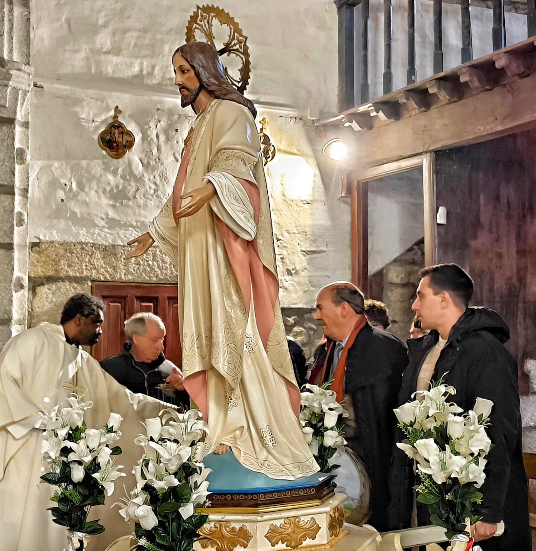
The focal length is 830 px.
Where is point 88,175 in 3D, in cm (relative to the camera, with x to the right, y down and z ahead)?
(-143, -80, 668)

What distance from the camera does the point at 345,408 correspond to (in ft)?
13.7

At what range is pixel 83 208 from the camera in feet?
21.8

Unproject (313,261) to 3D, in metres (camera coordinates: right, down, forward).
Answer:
(0.42, -0.12, 7.68)

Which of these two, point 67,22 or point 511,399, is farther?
point 67,22

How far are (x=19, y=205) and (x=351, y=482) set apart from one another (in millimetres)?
3655

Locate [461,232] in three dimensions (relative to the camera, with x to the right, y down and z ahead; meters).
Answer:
(1.62, -0.36, 6.96)

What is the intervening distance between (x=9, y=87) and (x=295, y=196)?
2877 mm

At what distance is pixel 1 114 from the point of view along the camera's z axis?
5600 mm

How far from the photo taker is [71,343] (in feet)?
16.0

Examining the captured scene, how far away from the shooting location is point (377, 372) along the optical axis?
4.25 meters

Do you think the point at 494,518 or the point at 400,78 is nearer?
the point at 494,518

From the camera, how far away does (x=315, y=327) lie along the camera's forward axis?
759cm

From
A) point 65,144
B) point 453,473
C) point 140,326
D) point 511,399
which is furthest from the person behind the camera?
point 65,144

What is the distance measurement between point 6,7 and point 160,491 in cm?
429

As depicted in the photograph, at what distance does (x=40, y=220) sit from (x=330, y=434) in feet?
12.6

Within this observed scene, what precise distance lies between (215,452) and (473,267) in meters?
4.63

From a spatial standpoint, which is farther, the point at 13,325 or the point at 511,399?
the point at 13,325

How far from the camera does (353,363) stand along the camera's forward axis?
4.29 m

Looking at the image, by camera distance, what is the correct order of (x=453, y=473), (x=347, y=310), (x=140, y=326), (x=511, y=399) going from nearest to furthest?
(x=453, y=473), (x=511, y=399), (x=347, y=310), (x=140, y=326)

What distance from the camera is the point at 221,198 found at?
2.95 meters

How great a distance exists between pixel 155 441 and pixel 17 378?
220 centimetres

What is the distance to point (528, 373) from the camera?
23.9ft
